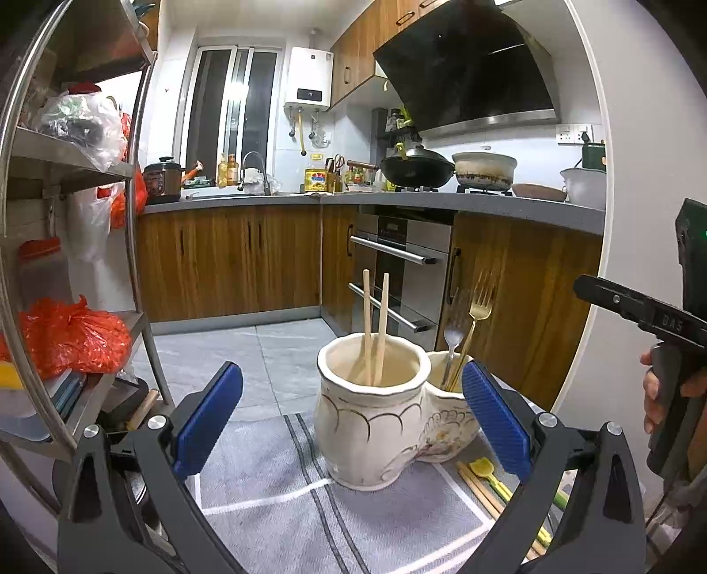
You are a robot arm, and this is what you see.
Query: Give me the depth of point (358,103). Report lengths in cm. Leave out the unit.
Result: 163.1
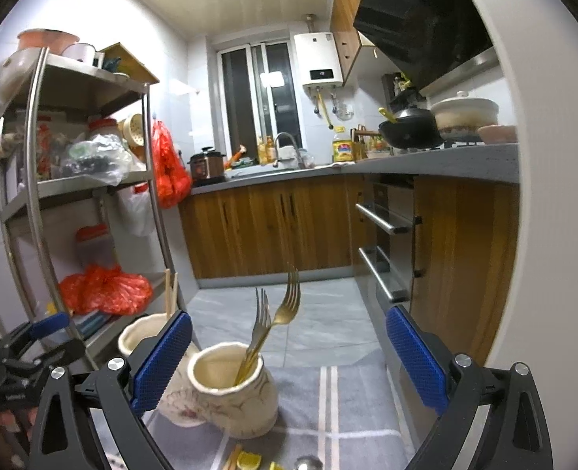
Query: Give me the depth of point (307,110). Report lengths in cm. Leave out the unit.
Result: 195.6
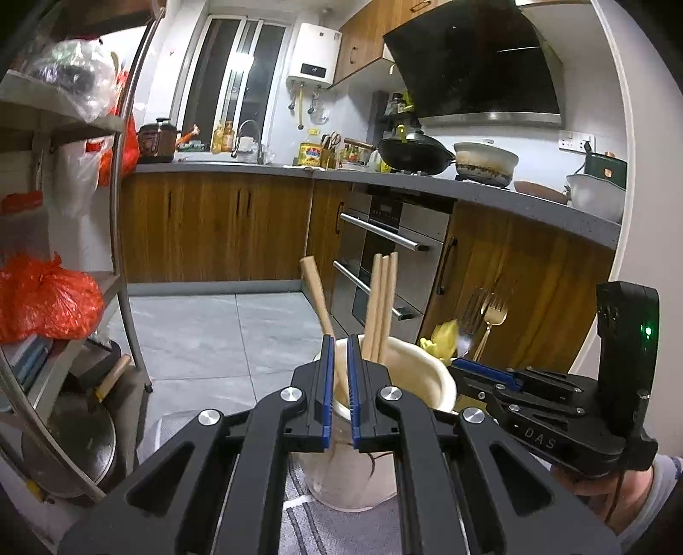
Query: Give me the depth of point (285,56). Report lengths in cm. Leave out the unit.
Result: 156.8
